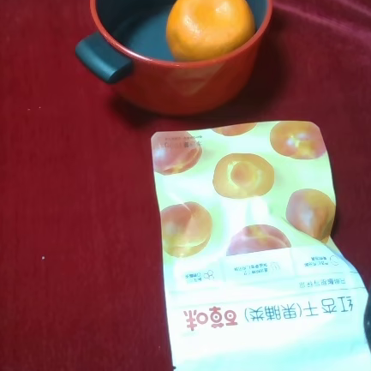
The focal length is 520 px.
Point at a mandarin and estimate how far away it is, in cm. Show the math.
Position in the image: (209, 22)
Opposite edges: (166, 34), (250, 10)
Span in the image = √((250 - 166)² + (34 - 10)²) = 87 px
True span ≈ 7.0 cm
Distance = focal length · true span / span in the image = 520 · 7.0 / 87 = 41.8 cm
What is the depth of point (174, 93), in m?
0.415
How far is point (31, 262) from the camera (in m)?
0.380
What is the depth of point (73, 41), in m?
0.494
